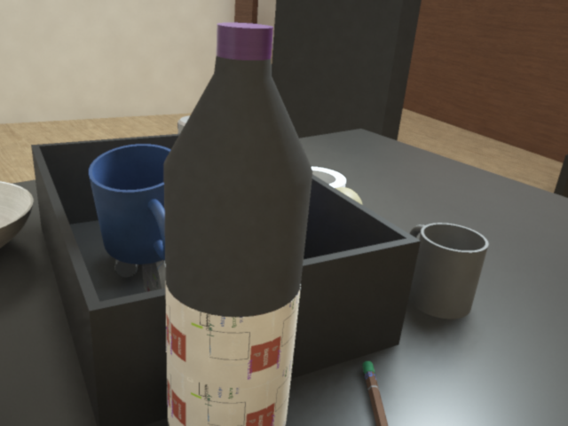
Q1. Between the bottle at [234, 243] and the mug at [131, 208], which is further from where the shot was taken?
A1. the mug

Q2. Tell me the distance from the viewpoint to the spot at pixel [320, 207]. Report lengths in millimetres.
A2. 619 mm

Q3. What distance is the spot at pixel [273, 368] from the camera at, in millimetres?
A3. 331 mm

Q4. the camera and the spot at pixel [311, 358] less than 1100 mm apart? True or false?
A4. true

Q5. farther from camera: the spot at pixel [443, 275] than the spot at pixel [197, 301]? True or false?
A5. true

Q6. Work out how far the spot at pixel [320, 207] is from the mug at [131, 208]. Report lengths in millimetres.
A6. 246 mm

